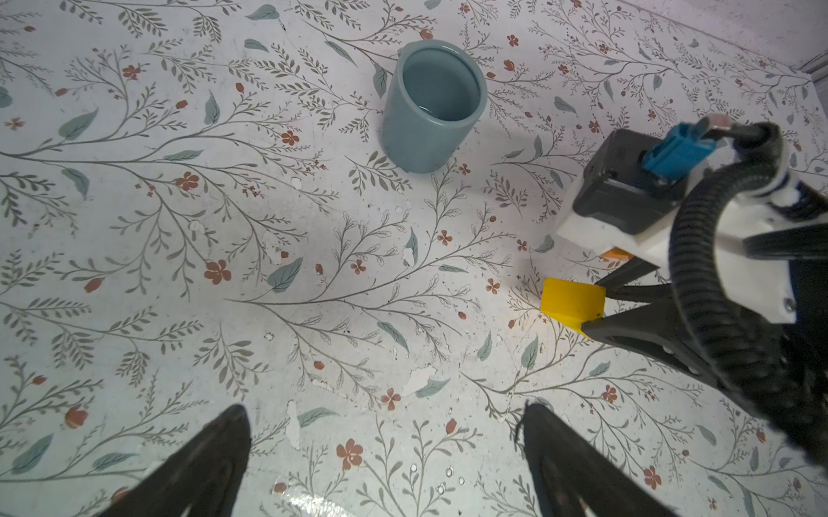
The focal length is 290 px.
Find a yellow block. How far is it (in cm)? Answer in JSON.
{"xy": [570, 300], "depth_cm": 22.6}
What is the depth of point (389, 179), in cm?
28.0
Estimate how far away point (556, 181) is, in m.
0.326
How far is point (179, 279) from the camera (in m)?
0.220
